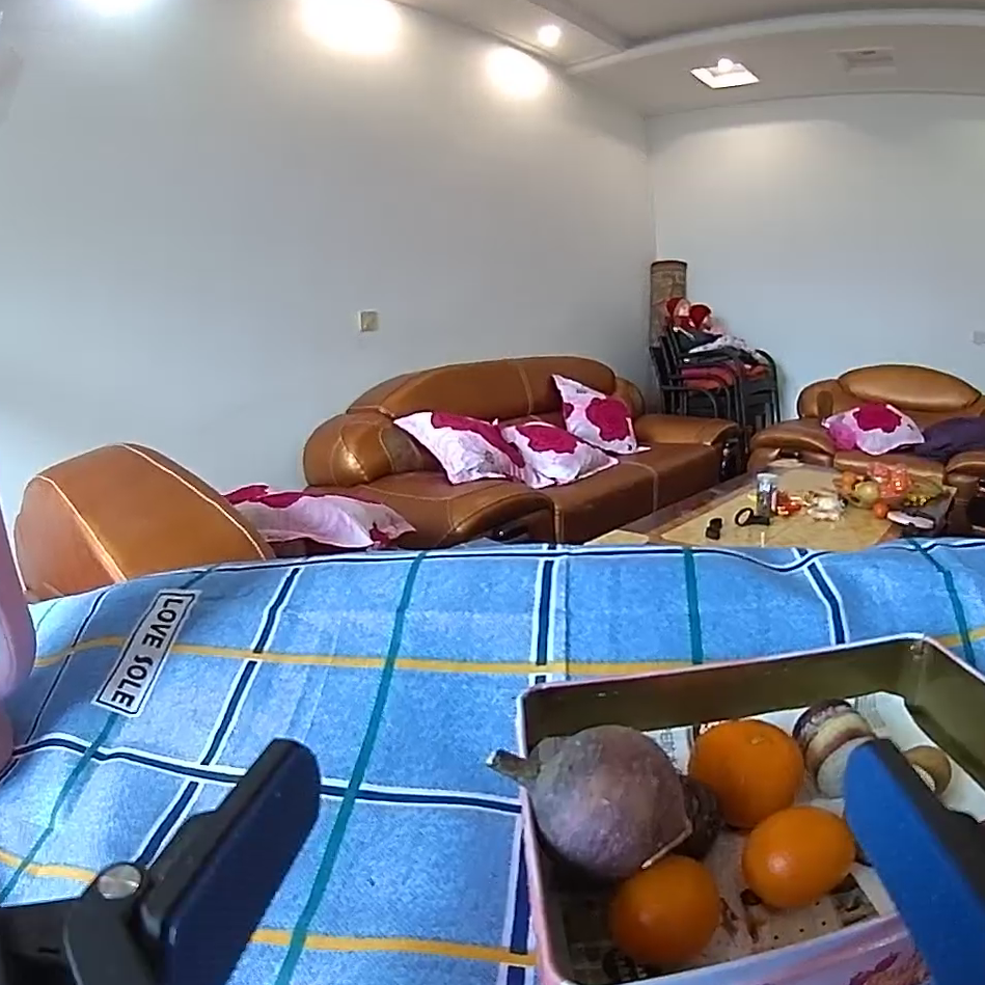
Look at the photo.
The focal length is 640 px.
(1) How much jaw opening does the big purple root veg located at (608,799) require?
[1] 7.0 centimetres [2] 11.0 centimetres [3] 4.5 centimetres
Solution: [3] 4.5 centimetres
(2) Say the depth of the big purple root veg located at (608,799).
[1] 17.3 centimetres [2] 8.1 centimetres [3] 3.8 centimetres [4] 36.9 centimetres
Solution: [1] 17.3 centimetres
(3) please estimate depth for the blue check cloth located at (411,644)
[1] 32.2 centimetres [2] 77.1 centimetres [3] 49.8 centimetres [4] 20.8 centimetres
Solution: [1] 32.2 centimetres
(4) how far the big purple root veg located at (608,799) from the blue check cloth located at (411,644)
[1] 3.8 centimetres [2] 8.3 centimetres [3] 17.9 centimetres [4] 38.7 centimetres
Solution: [3] 17.9 centimetres
